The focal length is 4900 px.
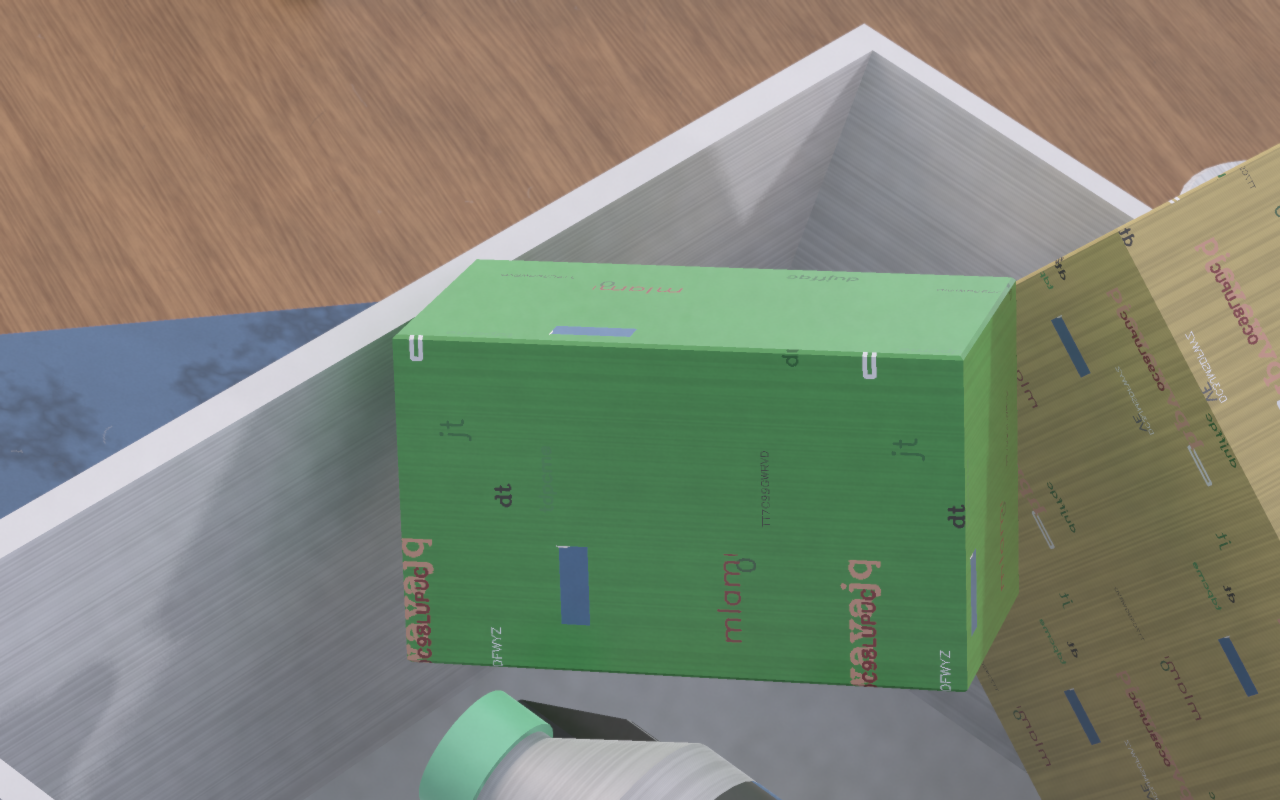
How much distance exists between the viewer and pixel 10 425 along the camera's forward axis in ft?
4.305

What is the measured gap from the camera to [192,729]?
1140 millimetres

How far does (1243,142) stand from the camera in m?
2.910

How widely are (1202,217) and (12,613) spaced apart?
27.4 cm

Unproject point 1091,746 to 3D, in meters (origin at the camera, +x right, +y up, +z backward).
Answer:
(0.109, -0.084, -1.186)

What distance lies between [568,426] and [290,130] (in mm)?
1587

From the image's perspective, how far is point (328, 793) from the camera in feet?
4.035

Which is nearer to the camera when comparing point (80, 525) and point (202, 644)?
point (80, 525)

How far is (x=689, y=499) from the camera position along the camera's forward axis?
3.498 feet

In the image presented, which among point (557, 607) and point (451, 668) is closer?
point (557, 607)

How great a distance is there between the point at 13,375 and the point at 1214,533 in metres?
0.383

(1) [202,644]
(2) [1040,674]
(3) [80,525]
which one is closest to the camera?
(3) [80,525]

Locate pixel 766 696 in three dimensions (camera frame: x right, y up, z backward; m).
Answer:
(0.034, -0.079, -1.309)

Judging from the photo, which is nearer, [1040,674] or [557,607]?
[557,607]

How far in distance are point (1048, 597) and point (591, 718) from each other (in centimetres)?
11.3

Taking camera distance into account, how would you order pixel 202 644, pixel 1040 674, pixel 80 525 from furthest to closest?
pixel 1040 674 > pixel 202 644 > pixel 80 525

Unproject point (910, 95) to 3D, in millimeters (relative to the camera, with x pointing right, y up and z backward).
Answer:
(69, 78, -1255)

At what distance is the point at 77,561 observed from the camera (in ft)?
3.400

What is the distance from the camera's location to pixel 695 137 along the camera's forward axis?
3.940ft

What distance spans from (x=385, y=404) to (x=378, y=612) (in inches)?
3.41

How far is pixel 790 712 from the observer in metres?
1.307

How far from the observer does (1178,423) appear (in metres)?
1.084

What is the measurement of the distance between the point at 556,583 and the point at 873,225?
23.0 cm
